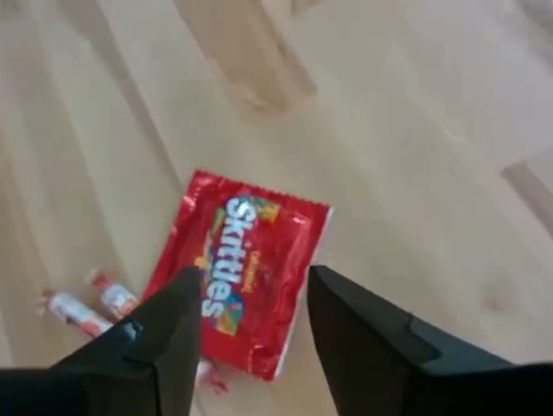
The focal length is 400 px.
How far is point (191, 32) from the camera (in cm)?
23.7
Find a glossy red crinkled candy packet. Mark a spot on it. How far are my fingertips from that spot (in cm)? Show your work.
Where the fingertips would meet: pixel (266, 287), depth ≈ 10.9 cm
Glossy red crinkled candy packet: pixel (246, 232), depth ≈ 18.8 cm
Forward = object depth - fingertip depth = 18.8 - 10.9 = 7.9 cm
Right of the fingertips ≈ -0.2 cm
Down from the fingertips ≈ -1.3 cm
Distance = √(forward² + right² + down²) = √(7.9² + (-0.2)² + (-1.3)²) = 8.0 cm
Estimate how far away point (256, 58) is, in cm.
22.1
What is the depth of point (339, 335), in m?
0.085
